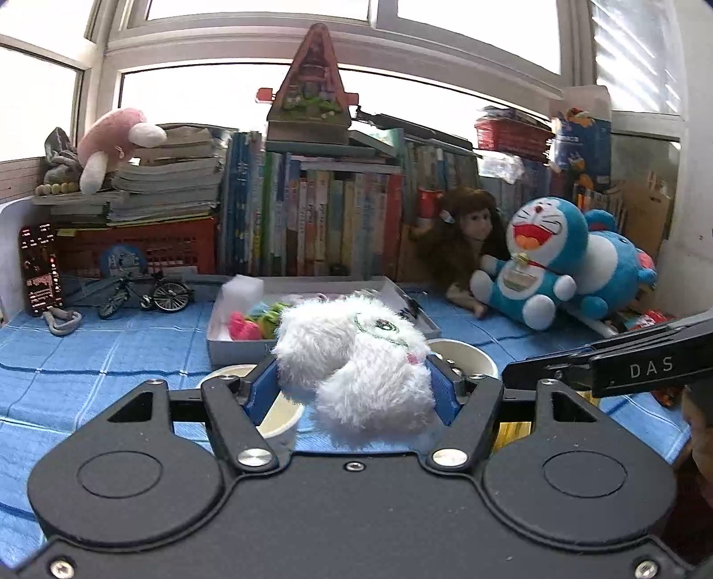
- the white fluffy plush toy located at (357, 356) depth value: 14 centimeters
- depth of point (132, 124): 46 centimeters
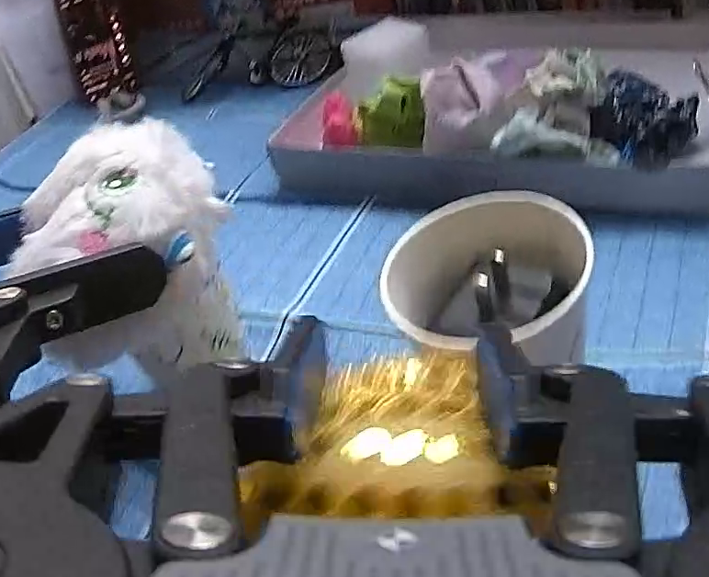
- the white cup located at (555, 320) depth value: 21 centimeters
- depth of point (333, 118): 45 centimeters
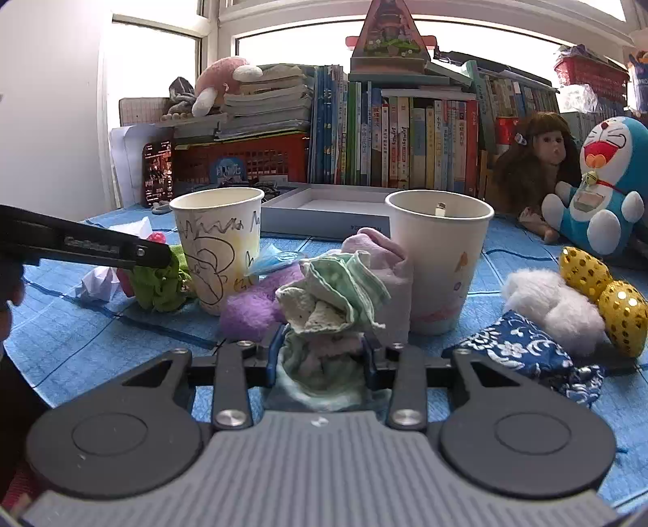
- the plain paper cup located at (440, 260) depth value: 18 centimeters
- depth of the lilac cloth located at (389, 264): 18 centimeters
